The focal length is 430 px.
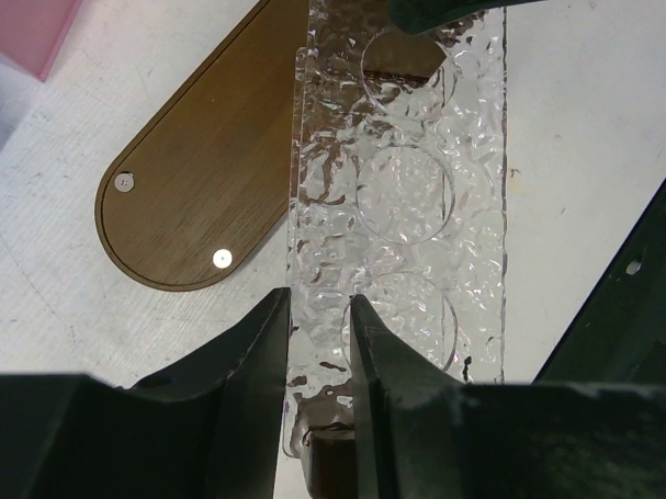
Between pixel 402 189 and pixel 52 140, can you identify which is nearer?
pixel 402 189

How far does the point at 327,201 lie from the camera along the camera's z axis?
14.6 cm

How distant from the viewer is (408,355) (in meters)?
0.09

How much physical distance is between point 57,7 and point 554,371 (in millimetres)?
427

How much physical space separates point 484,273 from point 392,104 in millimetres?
68

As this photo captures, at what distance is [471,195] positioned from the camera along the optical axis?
0.15 metres

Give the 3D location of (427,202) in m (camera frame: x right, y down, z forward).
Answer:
(0.033, -0.016, 0.151)

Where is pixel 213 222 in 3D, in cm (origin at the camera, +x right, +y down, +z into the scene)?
(-7.5, -1.7, 27.1)

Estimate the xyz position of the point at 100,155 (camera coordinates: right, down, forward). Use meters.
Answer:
(-0.156, -0.063, 0.288)

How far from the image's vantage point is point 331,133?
15.0 centimetres

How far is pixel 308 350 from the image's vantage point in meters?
0.14

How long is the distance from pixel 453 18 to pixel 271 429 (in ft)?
0.42

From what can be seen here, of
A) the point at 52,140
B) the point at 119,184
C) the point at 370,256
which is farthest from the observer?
the point at 52,140

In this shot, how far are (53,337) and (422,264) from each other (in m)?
0.26

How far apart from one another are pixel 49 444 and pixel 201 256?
246 mm

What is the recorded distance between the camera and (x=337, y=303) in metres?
0.14

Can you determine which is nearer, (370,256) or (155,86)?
(370,256)

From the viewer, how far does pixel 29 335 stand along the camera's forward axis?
281 millimetres

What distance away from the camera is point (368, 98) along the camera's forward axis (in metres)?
0.15

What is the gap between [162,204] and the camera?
0.27m

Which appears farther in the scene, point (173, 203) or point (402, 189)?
point (173, 203)

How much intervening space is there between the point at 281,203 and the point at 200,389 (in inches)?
8.51

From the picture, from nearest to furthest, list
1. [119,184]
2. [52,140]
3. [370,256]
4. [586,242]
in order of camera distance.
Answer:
[370,256]
[119,184]
[52,140]
[586,242]
